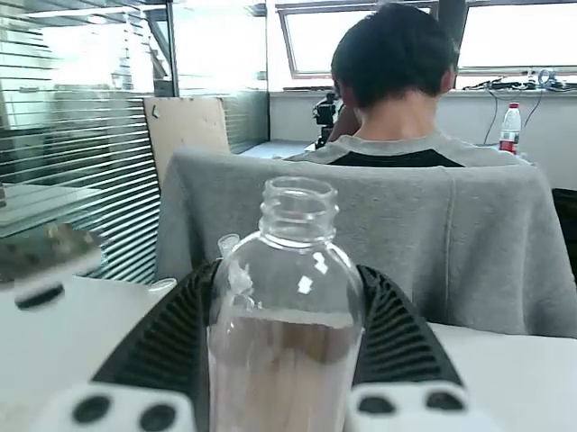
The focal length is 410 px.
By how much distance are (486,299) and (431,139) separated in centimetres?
21.3

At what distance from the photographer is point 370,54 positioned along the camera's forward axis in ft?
1.762

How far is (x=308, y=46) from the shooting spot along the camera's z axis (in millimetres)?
2188

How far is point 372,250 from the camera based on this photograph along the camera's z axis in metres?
0.459

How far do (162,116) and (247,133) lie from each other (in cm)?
78.2

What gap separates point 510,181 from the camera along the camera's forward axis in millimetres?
427

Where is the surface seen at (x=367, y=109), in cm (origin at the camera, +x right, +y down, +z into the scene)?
(9.9, -15.1, 57.1)

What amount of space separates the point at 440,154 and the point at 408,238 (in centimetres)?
14.2

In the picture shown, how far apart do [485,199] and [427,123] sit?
0.542 ft

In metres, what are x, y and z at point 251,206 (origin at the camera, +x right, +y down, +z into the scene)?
(-0.057, -0.012, 0.506)

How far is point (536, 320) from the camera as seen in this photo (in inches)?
17.84

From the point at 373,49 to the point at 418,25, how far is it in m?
0.065

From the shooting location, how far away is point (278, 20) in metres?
2.176

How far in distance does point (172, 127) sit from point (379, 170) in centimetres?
85.6

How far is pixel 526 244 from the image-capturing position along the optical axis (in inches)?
17.20

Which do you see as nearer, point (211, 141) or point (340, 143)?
point (340, 143)

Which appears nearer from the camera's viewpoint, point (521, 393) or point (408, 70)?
point (521, 393)

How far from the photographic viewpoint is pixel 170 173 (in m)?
0.559

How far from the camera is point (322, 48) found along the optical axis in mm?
2182

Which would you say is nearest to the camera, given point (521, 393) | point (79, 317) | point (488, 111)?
point (521, 393)

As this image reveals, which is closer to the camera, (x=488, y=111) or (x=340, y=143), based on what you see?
(x=340, y=143)

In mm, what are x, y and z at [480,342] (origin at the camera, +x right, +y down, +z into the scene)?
(198, 137, 441)

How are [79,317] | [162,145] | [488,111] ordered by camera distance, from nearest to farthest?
[79,317] < [162,145] < [488,111]
